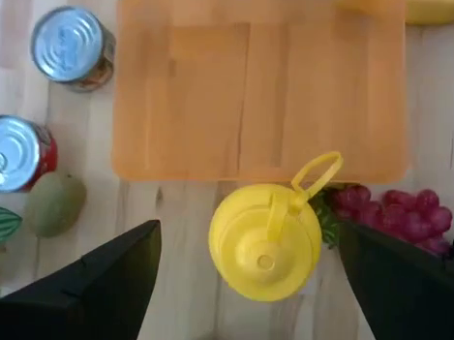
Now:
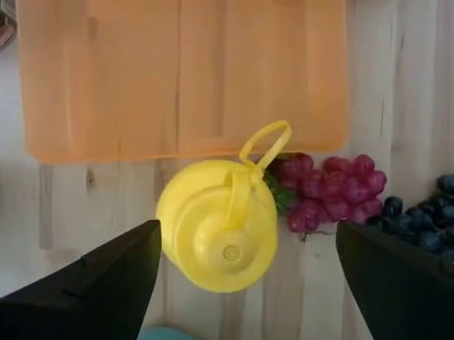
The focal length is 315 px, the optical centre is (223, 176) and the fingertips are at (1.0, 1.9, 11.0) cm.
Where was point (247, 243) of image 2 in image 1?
[280, 255]
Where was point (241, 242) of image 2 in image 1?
[274, 253]
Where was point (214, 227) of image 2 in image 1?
[253, 240]
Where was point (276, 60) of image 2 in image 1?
[335, 97]
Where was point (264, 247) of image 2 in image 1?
[301, 263]
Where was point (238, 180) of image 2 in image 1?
[277, 200]
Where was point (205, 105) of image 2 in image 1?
[266, 135]
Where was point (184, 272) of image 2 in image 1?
[228, 283]
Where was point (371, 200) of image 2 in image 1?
[434, 237]
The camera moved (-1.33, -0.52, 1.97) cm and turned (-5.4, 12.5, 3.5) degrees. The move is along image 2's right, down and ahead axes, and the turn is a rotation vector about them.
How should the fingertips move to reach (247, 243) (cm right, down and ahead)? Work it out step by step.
In image 1: (280, 255)
Lens distortion: small
With the camera's turn undone = (280, 255) rotated by (5.4, -12.5, -3.5) degrees = (214, 222)
Shift in x = 214 - 247 = -33 px
Pixels from centre = 214 - 223 = -9 px
Depth = (focal length * move right - pixels from centre * move ahead) / shift = (315 * (-1.33) - (-9) * 1.97) / (-33) = (-418.95 - (-17.73)) / (-33) = -401.22 / (-33) = 12.2 cm
Right of the camera = (x - centre x) * depth / focal length = (247 - 223) * 12.2 / 315 = 0.9 cm
Down from the camera = (y - centre y) * depth / focal length = (243 - 176) * 12.2 / 315 = 2.6 cm
Offset = (right, down, depth) - fingertips = (0.9, 2.6, 12.2) - (1.0, 1.9, 11.0) = (-0.1, 0.7, 1.2) cm
If I closed now, would that point be between the fingertips? maybe
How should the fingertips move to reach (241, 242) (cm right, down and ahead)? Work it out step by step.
In image 1: (274, 253)
Lens distortion: small
With the camera's turn undone = (274, 253) rotated by (5.4, -12.5, -3.5) degrees = (208, 220)
Shift in x = 208 - 241 = -33 px
Pixels from centre = 208 - 223 = -15 px
Depth = (focal length * move right - pixels from centre * move ahead) / shift = (315 * (-1.33) - (-15) * 1.97) / (-33) = (-418.95 - (-29.55)) / (-33) = -389.4 / (-33) = 11.8 cm
Right of the camera = (x - centre x) * depth / focal length = (241 - 223) * 11.8 / 315 = 0.7 cm
Down from the camera = (y - centre y) * depth / focal length = (242 - 176) * 11.8 / 315 = 2.5 cm
Offset = (right, down, depth) - fingertips = (0.7, 2.5, 11.8) - (1.0, 1.9, 11.0) = (-0.3, 0.6, 0.8) cm
If I closed now, would that point be between the fingertips? maybe
